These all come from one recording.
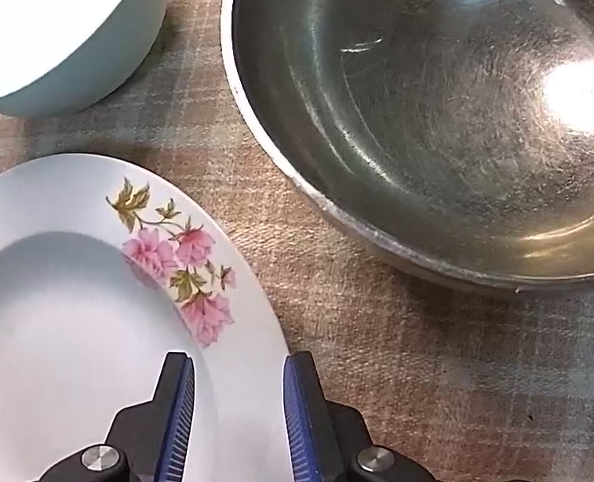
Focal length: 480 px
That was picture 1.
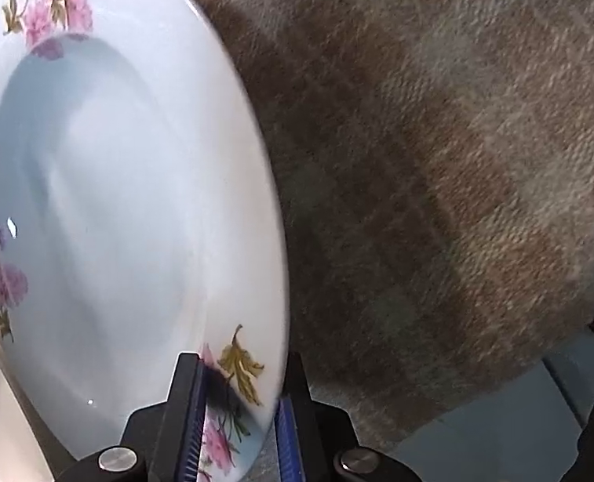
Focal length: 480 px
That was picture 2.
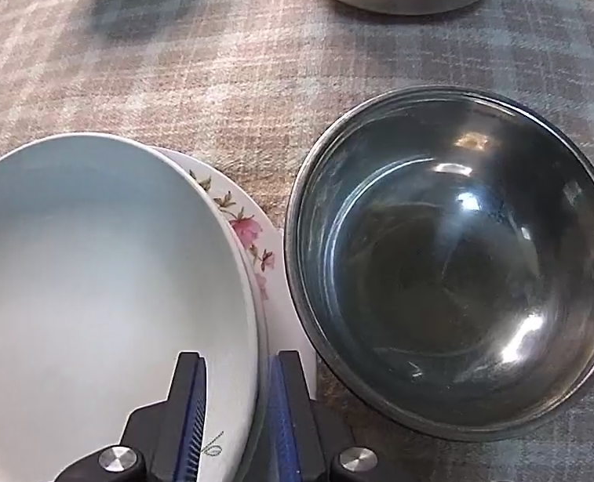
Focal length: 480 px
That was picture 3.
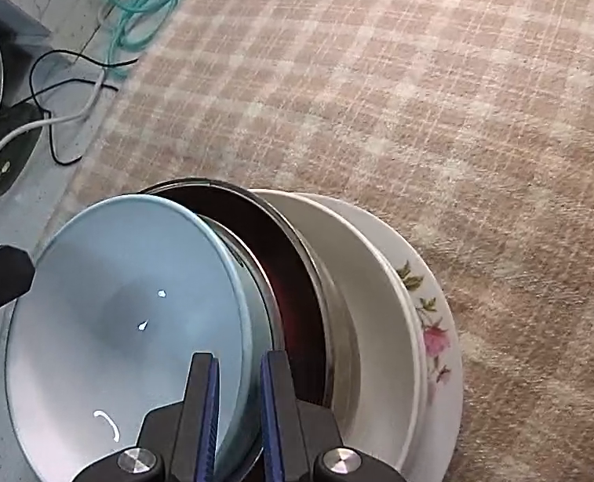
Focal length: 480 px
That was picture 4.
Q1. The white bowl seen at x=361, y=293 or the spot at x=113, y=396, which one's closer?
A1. The spot at x=113, y=396, by the look of it.

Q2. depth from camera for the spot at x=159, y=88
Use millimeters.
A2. The depth is 378 millimeters.

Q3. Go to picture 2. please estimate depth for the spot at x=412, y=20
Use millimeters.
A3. Roughly 80 millimeters.

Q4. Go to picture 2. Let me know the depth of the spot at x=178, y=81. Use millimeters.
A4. Roughly 95 millimeters.

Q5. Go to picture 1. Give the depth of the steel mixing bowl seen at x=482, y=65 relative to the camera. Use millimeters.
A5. Depth: 154 millimeters.

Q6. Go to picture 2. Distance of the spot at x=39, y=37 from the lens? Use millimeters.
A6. The depth is 131 millimeters.

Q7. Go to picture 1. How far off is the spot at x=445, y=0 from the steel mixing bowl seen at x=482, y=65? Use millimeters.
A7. That's roughly 28 millimeters.

